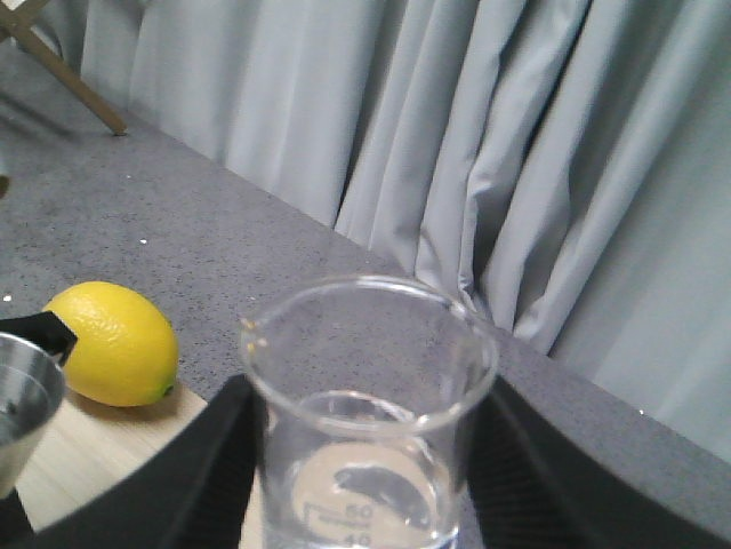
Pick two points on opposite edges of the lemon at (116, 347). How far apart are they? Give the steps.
Real span ≈ 7.5 cm
Edges: (96, 281), (135, 405)
Apparent span = sqrt((135 - 96)^2 + (405 - 281)^2) = 130 px
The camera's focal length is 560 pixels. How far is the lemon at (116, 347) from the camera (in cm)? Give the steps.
Distance from the camera = focal length * real span / apparent span = 560 * 7.5 / 130 = 32.3 cm
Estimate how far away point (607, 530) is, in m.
0.065
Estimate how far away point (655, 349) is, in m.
0.547
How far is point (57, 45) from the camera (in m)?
0.888
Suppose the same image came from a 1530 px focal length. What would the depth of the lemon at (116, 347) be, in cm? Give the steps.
Distance from the camera = focal length * real span / apparent span = 1530 * 7.5 / 130 = 88.3 cm
